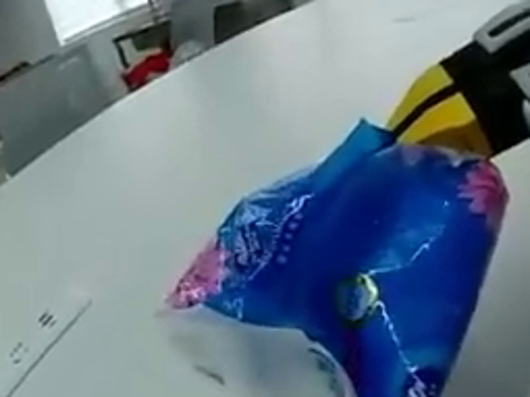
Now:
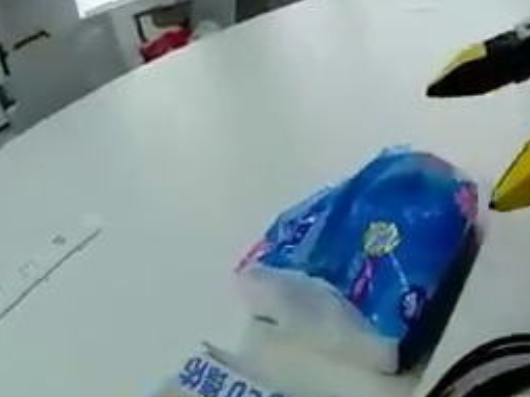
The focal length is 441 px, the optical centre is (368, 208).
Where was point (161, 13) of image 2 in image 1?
[140, 36]
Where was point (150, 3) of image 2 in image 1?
[129, 26]
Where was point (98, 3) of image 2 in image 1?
[77, 29]
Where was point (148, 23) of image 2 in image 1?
[129, 47]
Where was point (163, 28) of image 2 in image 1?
[144, 51]
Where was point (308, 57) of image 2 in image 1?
[292, 81]
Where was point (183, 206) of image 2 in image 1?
[172, 274]
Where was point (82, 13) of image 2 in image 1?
[61, 41]
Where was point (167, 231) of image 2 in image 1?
[157, 306]
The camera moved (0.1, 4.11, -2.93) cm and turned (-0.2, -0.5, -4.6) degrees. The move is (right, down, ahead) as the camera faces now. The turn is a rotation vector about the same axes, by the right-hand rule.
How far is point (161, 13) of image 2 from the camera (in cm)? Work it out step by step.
Same point in image 1: (140, 36)
Lens distortion: too large to triangulate
Estimated depth ≈ 236.0 cm
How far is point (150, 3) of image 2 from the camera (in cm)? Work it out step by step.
Same point in image 1: (129, 26)
Lens distortion: too large to triangulate
Estimated depth ≈ 279.2 cm
